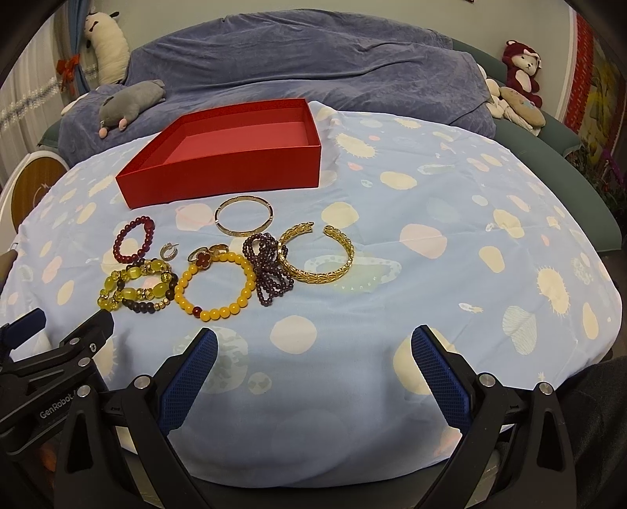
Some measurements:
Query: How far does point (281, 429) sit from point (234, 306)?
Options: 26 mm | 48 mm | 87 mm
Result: 87 mm
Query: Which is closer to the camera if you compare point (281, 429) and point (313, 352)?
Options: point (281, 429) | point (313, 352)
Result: point (281, 429)
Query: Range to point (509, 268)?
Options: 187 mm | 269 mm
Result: 187 mm
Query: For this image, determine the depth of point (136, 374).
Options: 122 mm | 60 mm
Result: 122 mm
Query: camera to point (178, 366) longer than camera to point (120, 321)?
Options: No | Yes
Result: No
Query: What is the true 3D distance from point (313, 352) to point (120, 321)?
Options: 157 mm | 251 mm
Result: 157 mm
